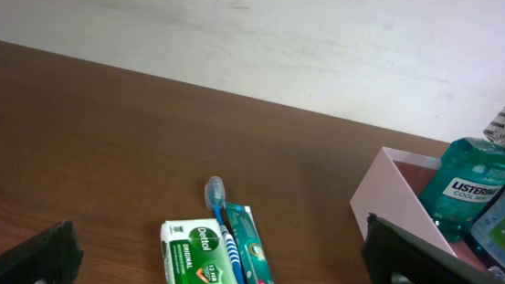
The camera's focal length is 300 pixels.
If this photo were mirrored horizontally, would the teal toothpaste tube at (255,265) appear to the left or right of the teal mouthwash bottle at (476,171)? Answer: right
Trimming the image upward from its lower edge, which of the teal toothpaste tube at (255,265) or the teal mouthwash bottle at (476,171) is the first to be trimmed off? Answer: the teal toothpaste tube
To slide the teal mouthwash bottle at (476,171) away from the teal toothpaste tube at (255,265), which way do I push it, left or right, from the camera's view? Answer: right
